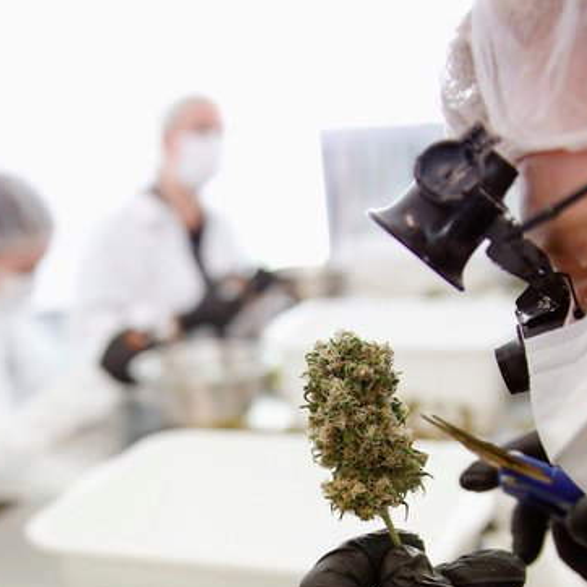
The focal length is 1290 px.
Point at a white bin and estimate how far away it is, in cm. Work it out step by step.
Pixel: (235, 537)
Edges: (25, 531), (472, 544)
Size in pixels = sqrt((472 - 25)^2 + (544 - 531)^2) = 447 px
Physical size: about 35.2 cm
Depth = focal length * physical size / size in pixels = 1290 * 35.2 / 447 = 101.6 cm
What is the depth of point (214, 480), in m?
1.114
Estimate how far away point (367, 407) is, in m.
0.536
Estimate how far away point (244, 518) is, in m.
1.077
